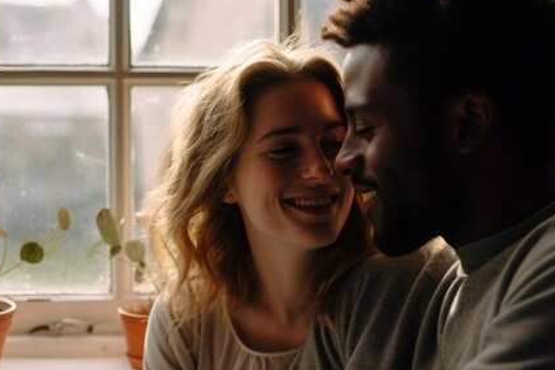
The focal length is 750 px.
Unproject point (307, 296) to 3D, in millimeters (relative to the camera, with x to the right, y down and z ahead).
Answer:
(50, 183, 1222)

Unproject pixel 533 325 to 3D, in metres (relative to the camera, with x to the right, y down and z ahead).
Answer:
(0.22, 0.12, 0.65)

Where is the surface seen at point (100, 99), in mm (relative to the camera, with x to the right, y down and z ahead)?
(-373, -180, 1565)

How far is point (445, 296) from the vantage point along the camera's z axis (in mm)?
957

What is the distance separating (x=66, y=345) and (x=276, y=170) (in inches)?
27.0

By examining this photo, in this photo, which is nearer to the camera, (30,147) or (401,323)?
(401,323)

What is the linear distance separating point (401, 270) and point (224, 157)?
0.34 meters

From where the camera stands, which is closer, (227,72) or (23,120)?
(227,72)

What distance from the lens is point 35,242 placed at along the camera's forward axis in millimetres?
1468

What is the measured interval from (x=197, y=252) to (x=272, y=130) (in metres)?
0.30

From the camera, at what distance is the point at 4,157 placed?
1.56 metres

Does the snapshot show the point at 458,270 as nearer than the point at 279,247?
Yes

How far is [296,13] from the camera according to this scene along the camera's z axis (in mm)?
1572

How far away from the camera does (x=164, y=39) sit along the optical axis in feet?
5.17

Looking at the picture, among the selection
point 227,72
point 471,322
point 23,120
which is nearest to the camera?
point 471,322

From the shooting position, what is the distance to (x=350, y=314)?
1.13 metres

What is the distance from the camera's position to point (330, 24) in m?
0.98

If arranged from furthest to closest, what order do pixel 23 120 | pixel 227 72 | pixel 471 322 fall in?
1. pixel 23 120
2. pixel 227 72
3. pixel 471 322

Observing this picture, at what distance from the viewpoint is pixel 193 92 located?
135 centimetres

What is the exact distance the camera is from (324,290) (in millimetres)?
1185

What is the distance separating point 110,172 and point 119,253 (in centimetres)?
18

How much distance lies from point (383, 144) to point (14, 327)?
1.05 m

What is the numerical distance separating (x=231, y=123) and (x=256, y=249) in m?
0.24
